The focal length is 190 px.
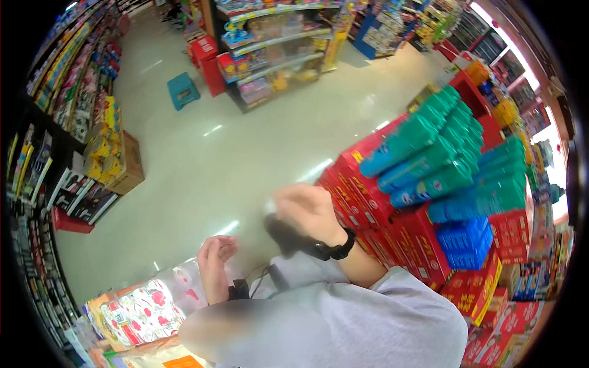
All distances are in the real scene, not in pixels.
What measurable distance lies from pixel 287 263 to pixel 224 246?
8.36 inches

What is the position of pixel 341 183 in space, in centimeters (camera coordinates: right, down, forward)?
(16.5, -0.4, 64.5)

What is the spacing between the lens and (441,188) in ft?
1.100

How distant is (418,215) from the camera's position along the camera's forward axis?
1.379ft

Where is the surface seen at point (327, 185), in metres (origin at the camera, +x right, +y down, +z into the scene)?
(0.133, 0.003, 0.747)

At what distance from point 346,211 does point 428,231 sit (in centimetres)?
36.2

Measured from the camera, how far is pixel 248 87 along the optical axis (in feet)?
4.344

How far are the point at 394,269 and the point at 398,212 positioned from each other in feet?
0.771

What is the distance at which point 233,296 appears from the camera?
1.122 feet

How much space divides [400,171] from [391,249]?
34.5cm

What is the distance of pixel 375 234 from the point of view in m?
0.647

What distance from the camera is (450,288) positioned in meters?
0.552

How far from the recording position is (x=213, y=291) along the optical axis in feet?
0.994

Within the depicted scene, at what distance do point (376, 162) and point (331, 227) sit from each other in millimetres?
276

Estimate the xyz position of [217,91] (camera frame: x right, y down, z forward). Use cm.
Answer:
(-78.6, -94.5, 163.7)

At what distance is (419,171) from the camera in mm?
371

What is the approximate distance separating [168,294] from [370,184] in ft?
2.233

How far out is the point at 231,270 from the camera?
86.5cm
